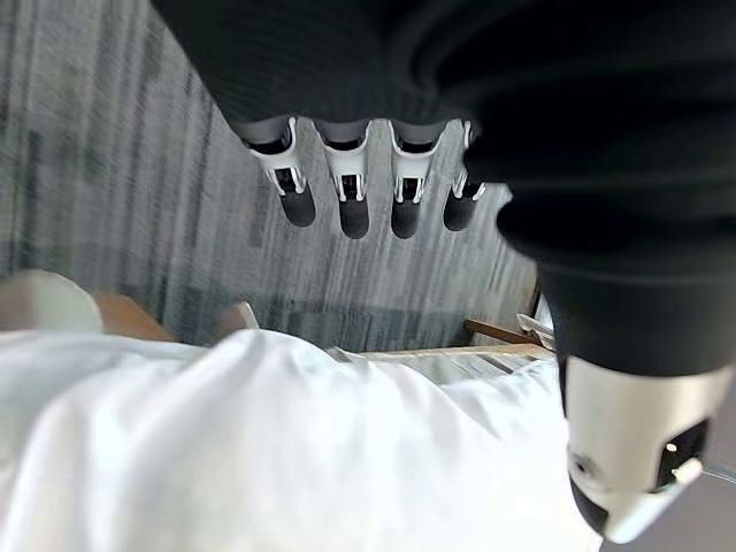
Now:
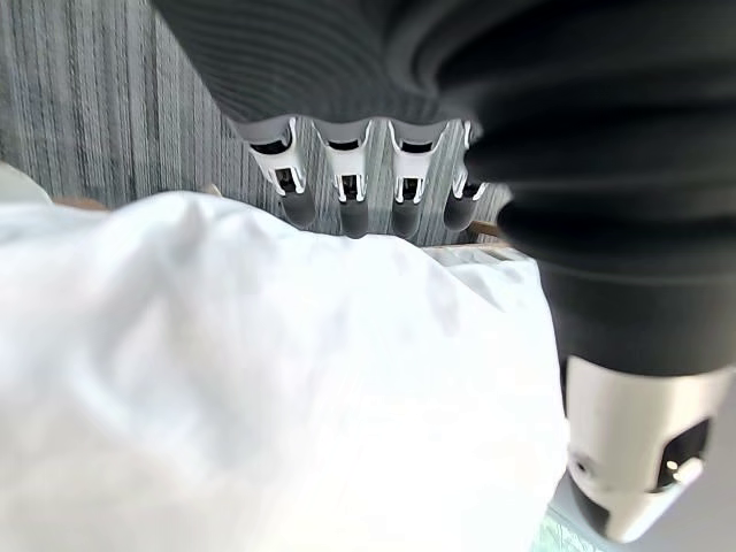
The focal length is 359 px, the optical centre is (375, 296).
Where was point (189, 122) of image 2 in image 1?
[223, 233]
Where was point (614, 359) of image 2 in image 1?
on the gripper
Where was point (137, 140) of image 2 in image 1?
[175, 248]
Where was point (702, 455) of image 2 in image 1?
on the gripper
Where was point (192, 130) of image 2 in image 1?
[225, 240]
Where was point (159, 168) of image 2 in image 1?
[190, 271]
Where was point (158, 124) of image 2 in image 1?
[196, 235]
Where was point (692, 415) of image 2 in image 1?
on the gripper
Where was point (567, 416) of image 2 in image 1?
on the gripper
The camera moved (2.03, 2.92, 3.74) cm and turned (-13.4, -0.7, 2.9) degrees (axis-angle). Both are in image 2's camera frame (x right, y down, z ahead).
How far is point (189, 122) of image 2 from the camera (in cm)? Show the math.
In image 1: (223, 233)
Lens distortion: small
With the camera's turn undone = (223, 233) rotated by (13.4, 0.7, -2.9) degrees = (212, 150)
Shift in y = 150 - 122 = 28 px
Pixels from centre = 150 - 296 = -146 px
Depth = (focal length × move down - pixels from centre × move ahead) / shift = (359 × 2.92 - (-146) × 3.74) / 28 = (1048.28 - (-546.04)) / 28 = 1594.32 / 28 = 56.9 cm
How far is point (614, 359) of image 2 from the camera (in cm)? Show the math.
In image 1: it moves with the camera, so can't triangulate
Estimated depth ≈ 6.3 cm
